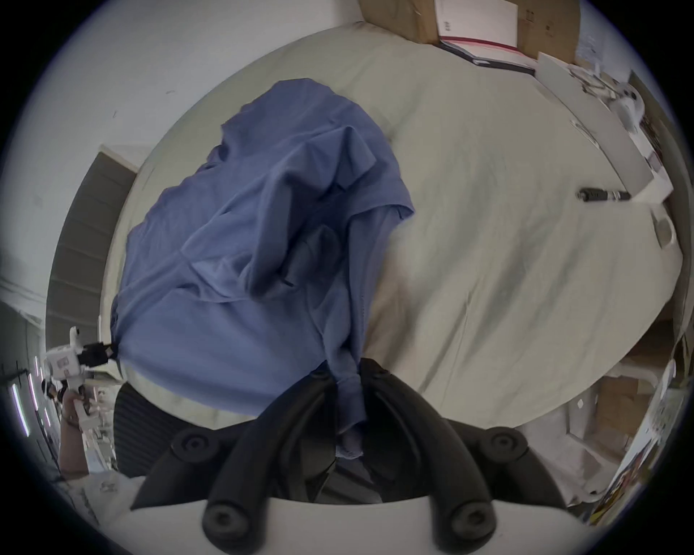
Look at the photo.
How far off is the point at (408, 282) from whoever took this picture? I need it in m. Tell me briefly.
0.131 m.
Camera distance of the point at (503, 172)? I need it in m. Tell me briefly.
I'd estimate 0.124 m.
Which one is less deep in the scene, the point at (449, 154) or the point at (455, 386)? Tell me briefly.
Looks like the point at (455, 386).
